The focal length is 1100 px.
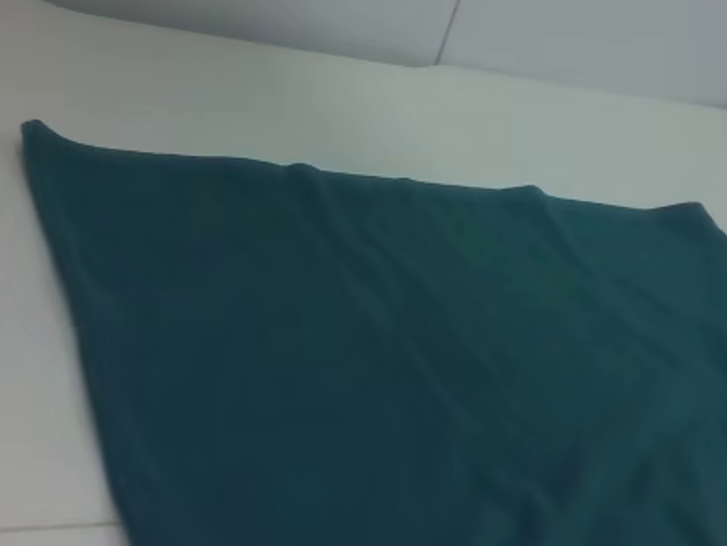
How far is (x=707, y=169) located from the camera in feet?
3.359

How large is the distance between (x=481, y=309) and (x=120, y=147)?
9.74 inches

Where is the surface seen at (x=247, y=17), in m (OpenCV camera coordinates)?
(-0.101, -0.223, 0.969)

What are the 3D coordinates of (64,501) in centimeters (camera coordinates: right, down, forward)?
(-11.3, 8.7, 41.4)

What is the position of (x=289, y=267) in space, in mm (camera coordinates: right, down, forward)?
(-42, -3, 616)

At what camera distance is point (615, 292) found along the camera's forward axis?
0.724m

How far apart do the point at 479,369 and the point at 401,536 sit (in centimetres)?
15.4

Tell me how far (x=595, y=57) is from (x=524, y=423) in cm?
66.7

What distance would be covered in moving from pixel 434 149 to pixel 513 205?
100mm

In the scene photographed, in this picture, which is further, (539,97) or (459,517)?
(539,97)

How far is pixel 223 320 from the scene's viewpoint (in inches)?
21.55

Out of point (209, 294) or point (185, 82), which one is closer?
point (209, 294)

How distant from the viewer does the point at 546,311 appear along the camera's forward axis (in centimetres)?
67.0

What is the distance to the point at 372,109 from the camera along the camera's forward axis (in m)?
0.899

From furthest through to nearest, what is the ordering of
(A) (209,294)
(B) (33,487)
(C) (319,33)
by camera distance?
(C) (319,33) > (A) (209,294) > (B) (33,487)

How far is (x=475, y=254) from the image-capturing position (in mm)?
708

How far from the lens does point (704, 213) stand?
87.9cm

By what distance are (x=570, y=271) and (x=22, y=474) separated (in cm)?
41.7

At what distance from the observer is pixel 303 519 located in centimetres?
44.0

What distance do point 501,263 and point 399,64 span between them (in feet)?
1.289

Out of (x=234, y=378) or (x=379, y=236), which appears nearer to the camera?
(x=234, y=378)

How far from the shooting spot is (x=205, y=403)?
485mm

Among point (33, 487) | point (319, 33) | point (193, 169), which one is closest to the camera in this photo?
point (33, 487)
